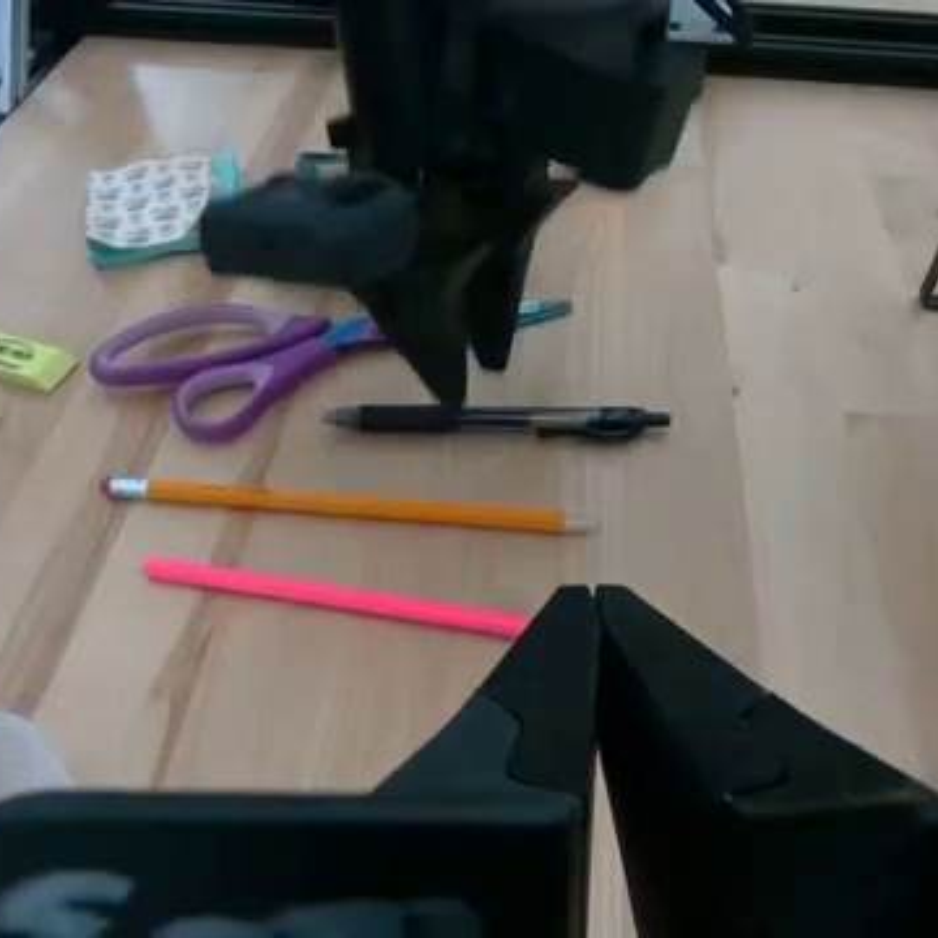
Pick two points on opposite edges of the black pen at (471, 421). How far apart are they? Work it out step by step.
Physical span ≈ 14.0 cm
Edges: (324, 419), (668, 424)
Apparent span = √((668 - 324)² + (424 - 419)²) = 344 px
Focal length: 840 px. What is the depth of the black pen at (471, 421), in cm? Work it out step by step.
Distance from the camera = focal length × physical span / apparent span = 840 × 14.0 / 344 = 34.2 cm
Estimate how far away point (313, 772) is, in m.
0.255
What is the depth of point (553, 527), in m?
0.312
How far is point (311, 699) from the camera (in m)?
0.270
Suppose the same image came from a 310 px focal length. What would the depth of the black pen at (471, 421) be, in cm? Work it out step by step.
Distance from the camera = focal length × physical span / apparent span = 310 × 14.0 / 344 = 12.6 cm
